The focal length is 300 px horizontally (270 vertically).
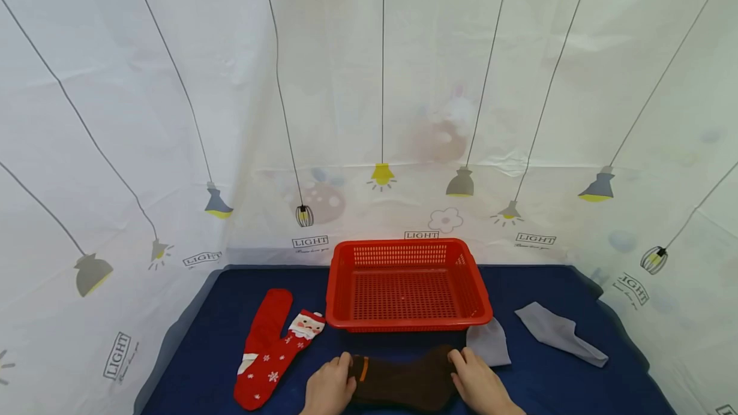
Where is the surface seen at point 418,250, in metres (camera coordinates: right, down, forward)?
(0.135, 0.129, 0.819)

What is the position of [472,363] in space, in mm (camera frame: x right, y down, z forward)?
(182, 306, 531)

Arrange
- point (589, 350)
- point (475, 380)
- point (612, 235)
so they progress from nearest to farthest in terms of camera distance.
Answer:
1. point (475, 380)
2. point (589, 350)
3. point (612, 235)

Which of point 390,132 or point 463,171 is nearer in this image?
point 390,132

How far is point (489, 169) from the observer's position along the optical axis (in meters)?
0.662

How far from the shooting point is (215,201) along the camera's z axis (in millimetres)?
668

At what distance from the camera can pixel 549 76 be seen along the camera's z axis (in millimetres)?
536

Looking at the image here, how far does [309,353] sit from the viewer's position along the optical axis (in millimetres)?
657

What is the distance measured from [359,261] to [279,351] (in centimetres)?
30.1

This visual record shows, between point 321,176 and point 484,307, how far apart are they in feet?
1.532

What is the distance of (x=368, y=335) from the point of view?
0.688 metres

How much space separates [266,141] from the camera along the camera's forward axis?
618 millimetres

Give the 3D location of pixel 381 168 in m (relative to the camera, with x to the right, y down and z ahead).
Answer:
(0.028, -0.097, 0.669)

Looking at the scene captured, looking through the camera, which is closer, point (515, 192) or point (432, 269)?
point (515, 192)

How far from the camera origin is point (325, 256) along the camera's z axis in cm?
82.3

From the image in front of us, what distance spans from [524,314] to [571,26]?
2.125ft

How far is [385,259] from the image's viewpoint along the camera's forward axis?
826 mm

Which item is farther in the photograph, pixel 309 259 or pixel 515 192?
pixel 309 259

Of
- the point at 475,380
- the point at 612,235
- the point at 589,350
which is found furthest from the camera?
the point at 612,235

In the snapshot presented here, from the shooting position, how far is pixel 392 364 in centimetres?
59.7

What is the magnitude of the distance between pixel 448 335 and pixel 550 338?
22.1cm

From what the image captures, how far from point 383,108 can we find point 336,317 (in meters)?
0.483

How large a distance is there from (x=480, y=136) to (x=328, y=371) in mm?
572
